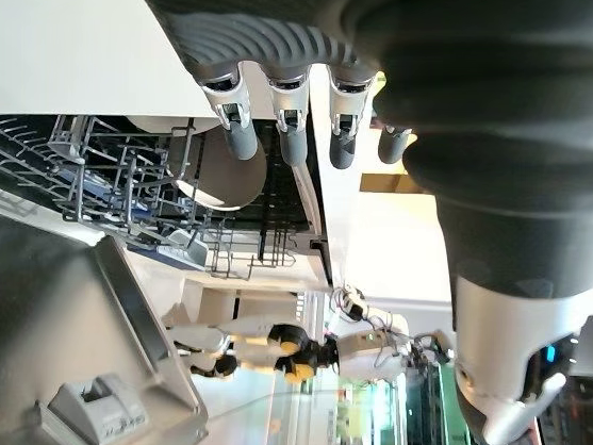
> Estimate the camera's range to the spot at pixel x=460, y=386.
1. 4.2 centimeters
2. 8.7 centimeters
2.
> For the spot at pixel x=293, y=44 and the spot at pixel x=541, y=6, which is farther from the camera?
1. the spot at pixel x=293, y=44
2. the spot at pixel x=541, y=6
1.
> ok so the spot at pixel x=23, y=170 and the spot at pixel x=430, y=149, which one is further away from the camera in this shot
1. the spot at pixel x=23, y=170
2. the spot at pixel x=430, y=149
1.
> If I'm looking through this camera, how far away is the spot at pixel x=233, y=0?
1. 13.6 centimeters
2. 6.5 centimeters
2.
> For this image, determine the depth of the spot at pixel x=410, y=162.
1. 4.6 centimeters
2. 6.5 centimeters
2.
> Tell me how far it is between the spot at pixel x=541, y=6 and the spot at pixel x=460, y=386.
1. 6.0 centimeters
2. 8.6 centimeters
2.
